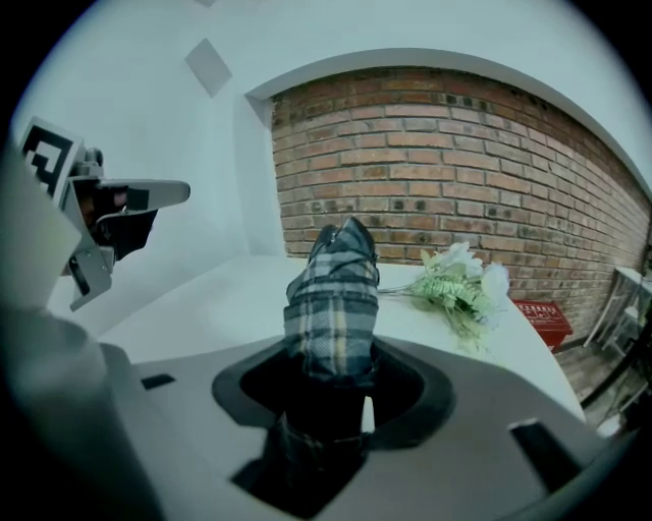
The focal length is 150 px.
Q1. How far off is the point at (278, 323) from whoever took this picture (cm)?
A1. 22.4 cm

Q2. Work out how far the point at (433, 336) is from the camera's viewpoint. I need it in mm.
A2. 172 mm

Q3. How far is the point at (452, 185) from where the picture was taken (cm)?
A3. 42.5 cm

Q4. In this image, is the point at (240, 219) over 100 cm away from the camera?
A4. No

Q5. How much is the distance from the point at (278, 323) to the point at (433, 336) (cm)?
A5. 22.7 cm

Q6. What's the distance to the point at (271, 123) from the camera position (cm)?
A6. 53.7 cm

